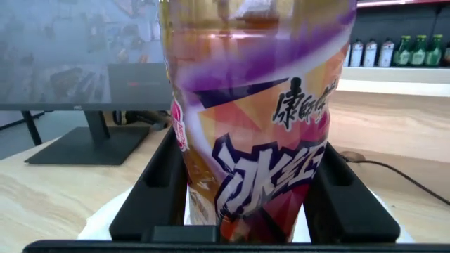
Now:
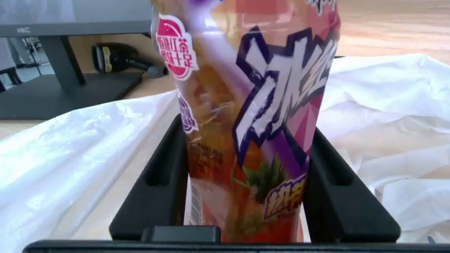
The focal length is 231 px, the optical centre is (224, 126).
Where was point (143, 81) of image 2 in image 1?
[150, 133]
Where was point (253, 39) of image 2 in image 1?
moved
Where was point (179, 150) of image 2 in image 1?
on the gripper
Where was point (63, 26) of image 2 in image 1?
[103, 105]
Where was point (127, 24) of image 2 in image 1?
[143, 105]
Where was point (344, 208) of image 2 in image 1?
on the gripper
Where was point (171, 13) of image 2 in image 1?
moved
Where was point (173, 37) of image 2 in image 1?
moved
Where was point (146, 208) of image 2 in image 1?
on the gripper
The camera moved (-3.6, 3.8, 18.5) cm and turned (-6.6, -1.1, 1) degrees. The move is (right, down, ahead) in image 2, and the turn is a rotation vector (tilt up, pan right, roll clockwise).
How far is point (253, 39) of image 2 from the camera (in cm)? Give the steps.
Match in image 1: it moved, so can't triangulate
Depth by eye ≈ 5.6 cm
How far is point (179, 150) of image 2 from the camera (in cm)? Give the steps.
Match in image 1: it moves with the camera, so can't triangulate
Depth by eye ≈ 9.7 cm
